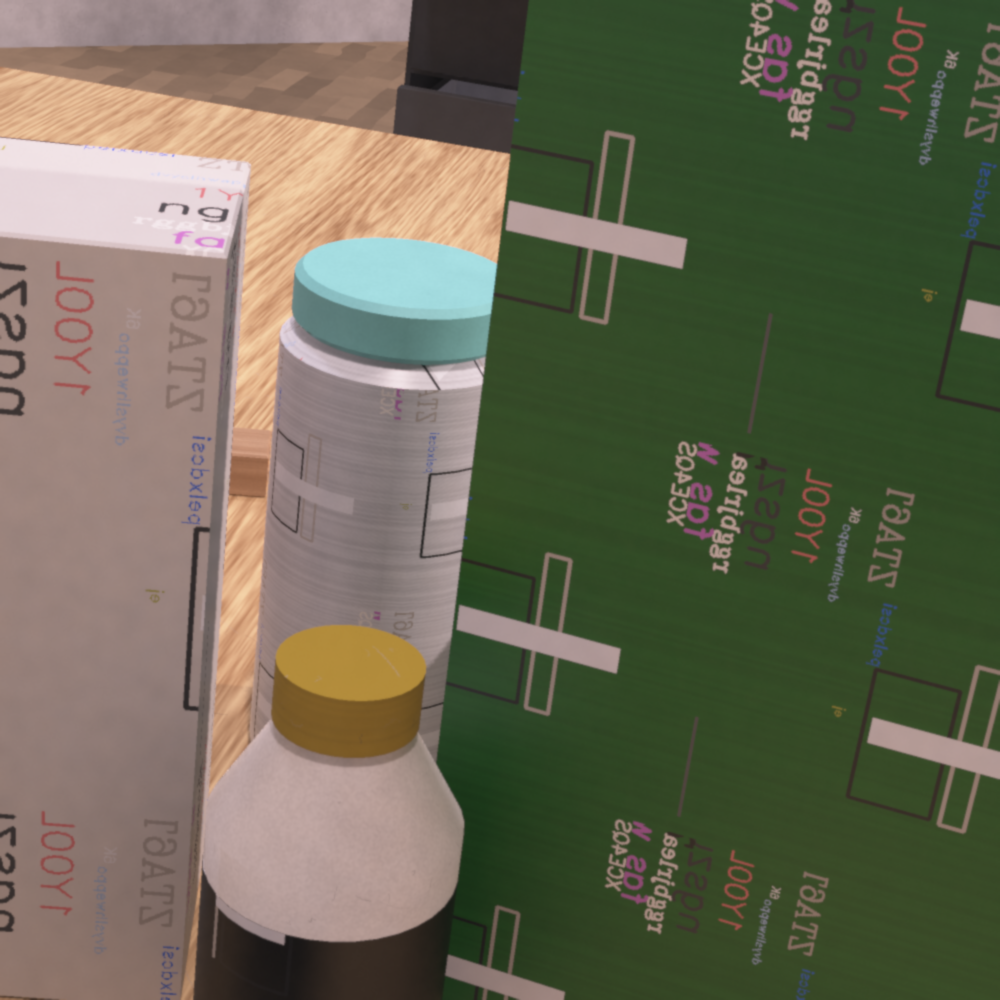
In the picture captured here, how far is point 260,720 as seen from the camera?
0.573 m

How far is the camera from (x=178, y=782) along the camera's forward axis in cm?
45.7

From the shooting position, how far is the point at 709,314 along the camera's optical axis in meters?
0.390

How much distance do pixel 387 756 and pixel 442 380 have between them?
14.0 cm

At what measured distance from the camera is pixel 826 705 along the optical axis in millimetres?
412

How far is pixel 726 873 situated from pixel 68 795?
0.148m

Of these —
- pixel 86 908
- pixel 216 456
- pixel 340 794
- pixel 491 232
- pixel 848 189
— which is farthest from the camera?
pixel 491 232

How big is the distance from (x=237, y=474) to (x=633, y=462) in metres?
0.353

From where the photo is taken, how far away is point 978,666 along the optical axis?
39.8 centimetres

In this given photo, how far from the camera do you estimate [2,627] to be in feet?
1.438

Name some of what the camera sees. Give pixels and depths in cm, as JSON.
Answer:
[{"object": "bottle", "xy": [332, 835], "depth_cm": 39.7}]

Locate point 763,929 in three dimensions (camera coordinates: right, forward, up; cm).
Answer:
(5.7, 43.7, -9.2)

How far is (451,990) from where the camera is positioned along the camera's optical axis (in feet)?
1.547

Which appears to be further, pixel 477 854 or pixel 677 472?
pixel 477 854

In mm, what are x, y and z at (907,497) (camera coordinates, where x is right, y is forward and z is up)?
(78, 390, 0)

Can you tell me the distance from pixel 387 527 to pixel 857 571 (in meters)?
0.163

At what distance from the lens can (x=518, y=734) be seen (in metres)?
0.439

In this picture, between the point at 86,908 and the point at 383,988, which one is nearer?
the point at 383,988
